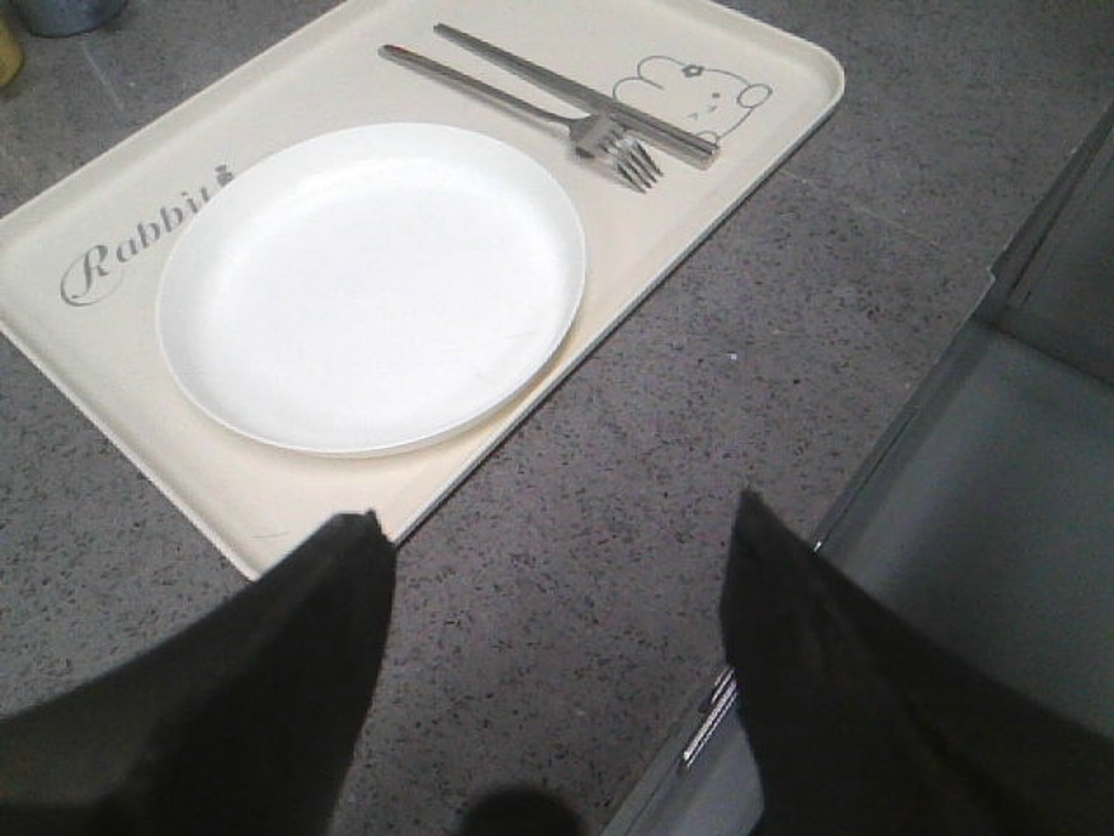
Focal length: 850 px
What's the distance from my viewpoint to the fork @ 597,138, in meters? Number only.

0.424

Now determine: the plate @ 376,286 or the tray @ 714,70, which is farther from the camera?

tray

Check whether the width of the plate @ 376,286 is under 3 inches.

No

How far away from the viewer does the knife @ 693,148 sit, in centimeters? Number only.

42.1

